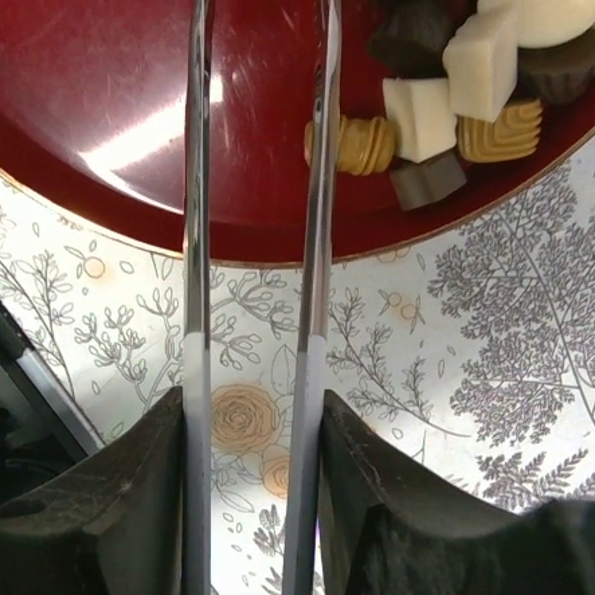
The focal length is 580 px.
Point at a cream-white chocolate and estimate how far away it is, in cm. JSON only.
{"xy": [419, 113], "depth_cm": 19.5}
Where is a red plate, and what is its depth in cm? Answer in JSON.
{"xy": [51, 77], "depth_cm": 21.3}
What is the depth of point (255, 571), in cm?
31.6
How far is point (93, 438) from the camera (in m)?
0.279
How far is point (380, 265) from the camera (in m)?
0.246
